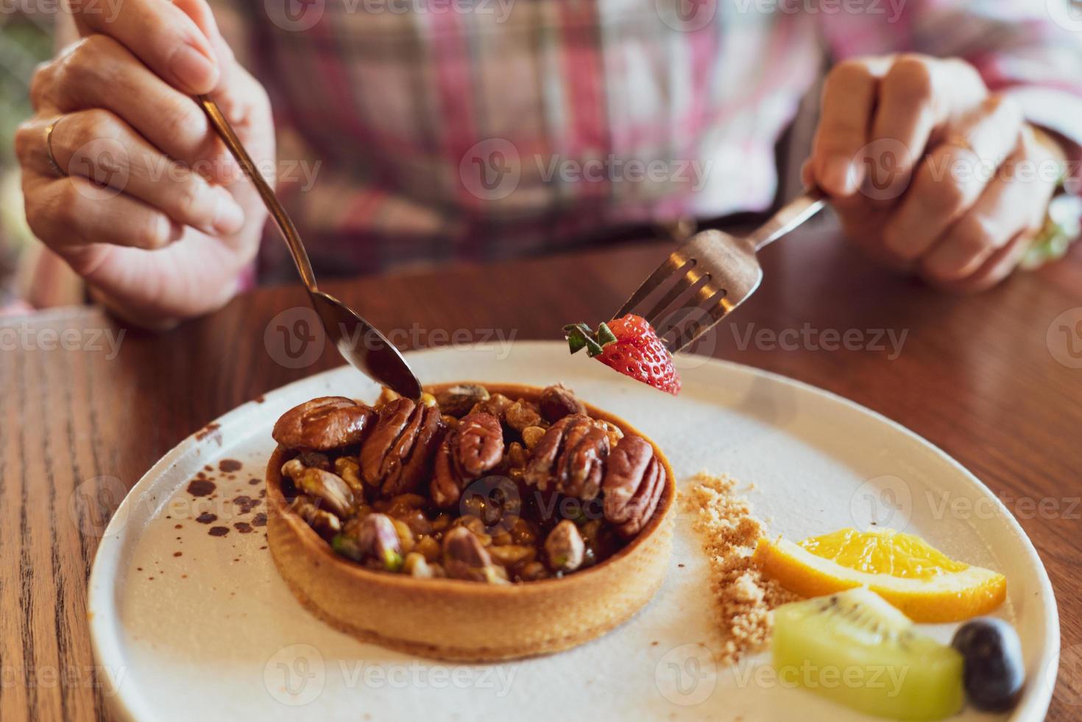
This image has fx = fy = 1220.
<question>Set the gripper width for the silver fork: how wide is it in centimetres?</question>
<answer>2.5 cm</answer>
<question>Longest side of the orange slice near <885, 572> — how long in centimetres?</question>
<answer>6.3 cm</answer>
<question>Jaw opening for the tart crust in centimetres?</question>
<answer>8.8 cm</answer>
<question>How far are the orange slice near <885, 572> and the pecan tart near <467, 519> from each other in centimetres?</question>
<answer>10.6 cm</answer>
<question>Which is the far one, the silver spoon or the pecan tart?</question>
<answer>the silver spoon</answer>
<question>The pecan tart: how long in centimetres?</question>
<answer>10.0 cm</answer>
<question>Camera-to-orange slice near <885, 572> range in centimetres?</question>
<answer>30.8 cm</answer>
